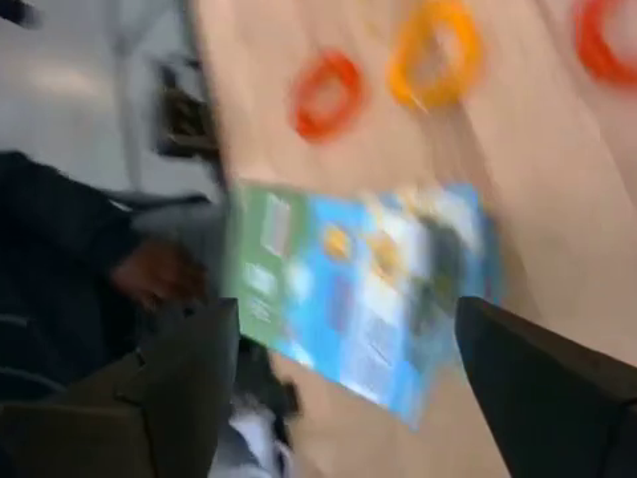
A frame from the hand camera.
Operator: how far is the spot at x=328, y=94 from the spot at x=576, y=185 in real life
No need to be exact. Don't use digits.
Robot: fifteen centimetres
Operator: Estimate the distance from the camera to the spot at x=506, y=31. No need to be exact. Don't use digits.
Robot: twenty centimetres
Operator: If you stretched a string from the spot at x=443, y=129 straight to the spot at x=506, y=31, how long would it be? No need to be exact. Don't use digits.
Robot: five centimetres
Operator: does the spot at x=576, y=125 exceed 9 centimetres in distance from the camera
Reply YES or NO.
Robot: YES
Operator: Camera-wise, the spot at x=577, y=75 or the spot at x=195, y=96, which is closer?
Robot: the spot at x=577, y=75
